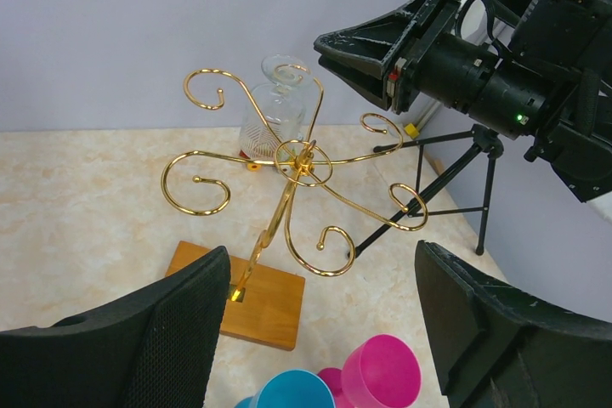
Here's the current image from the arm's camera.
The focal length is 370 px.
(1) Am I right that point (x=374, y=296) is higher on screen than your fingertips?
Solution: No.
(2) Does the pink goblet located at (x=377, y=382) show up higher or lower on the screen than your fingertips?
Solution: The pink goblet located at (x=377, y=382) is lower in the photo.
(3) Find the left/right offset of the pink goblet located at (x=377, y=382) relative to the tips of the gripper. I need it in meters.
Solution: Centering the tool tip on the pink goblet located at (x=377, y=382) calls for a sideways translation of 0.063 metres right.
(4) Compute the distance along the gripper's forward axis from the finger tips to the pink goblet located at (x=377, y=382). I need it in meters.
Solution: The pink goblet located at (x=377, y=382) lies ahead of the gripper tips, along the gripper axis, by 0.043 metres.
